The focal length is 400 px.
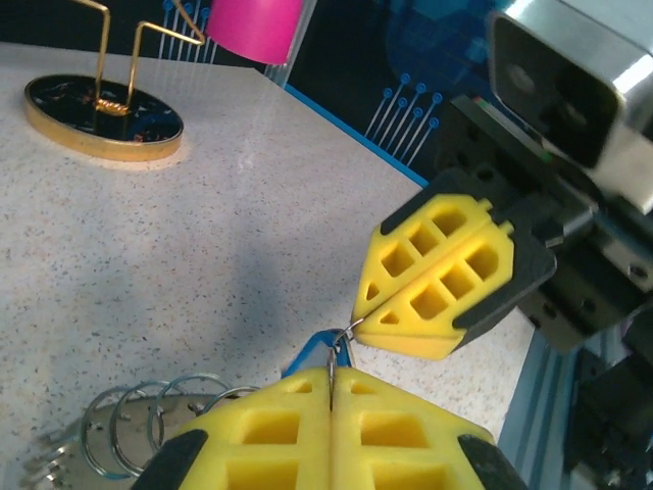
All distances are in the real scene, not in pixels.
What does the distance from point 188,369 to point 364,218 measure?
1.052ft

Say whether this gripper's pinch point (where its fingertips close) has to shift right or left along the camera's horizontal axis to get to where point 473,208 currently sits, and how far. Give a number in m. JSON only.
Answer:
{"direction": "right", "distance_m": 0.051}

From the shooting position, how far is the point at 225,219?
0.401 m

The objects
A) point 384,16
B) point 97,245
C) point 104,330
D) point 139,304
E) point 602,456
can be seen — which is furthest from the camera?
point 384,16

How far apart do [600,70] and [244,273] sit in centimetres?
30.6

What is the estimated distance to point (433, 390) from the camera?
33.7 cm

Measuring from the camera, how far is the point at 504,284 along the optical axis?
129 millimetres

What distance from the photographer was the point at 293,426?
0.235 ft

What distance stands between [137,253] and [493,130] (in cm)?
28.0

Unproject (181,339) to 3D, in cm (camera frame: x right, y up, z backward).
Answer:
(-10.2, -6.7, -27.7)

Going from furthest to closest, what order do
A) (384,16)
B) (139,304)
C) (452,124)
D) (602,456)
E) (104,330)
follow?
(384,16), (602,456), (139,304), (104,330), (452,124)

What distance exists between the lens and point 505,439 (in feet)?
1.082

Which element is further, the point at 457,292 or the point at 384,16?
the point at 384,16

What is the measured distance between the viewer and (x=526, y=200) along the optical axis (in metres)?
0.136

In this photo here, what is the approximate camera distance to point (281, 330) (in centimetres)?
32.1

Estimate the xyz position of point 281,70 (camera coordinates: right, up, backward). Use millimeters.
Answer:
(-99, 376, -859)

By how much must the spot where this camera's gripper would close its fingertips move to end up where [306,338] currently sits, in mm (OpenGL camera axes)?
(-18, -43, -233)

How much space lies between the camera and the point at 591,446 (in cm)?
35.2

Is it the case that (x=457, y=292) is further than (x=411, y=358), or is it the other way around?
(x=411, y=358)

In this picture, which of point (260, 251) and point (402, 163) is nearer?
point (260, 251)

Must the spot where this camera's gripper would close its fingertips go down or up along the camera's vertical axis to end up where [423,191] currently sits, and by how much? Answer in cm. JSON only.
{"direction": "up", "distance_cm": 5.4}

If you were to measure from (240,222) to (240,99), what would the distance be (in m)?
0.347

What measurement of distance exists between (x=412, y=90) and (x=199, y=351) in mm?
637

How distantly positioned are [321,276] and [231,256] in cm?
9.1

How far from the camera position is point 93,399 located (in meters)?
0.224

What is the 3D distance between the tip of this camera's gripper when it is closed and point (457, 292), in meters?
0.066

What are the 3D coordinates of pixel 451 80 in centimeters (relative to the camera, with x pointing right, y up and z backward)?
(22.0, 28.9, -69.4)
